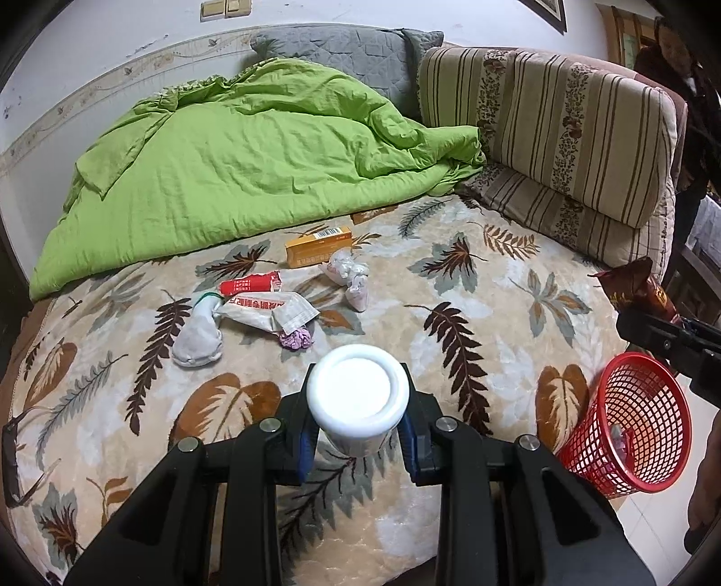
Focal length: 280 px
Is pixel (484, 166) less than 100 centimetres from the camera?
Yep
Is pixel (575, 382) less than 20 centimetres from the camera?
Nope
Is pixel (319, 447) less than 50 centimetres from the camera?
Yep
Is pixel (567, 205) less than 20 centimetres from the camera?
Nope
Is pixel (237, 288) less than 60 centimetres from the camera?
Yep
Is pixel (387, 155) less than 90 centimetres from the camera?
Yep
